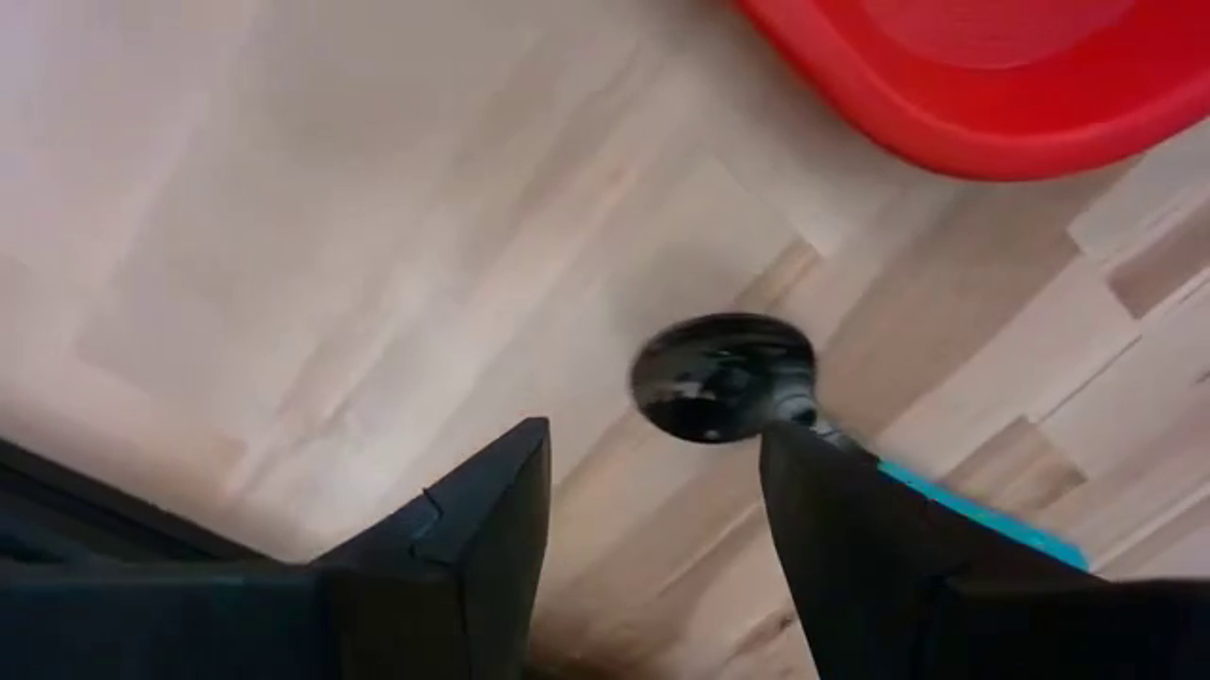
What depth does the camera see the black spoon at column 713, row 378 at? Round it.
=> 16 cm
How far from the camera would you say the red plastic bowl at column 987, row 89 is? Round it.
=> 14 cm
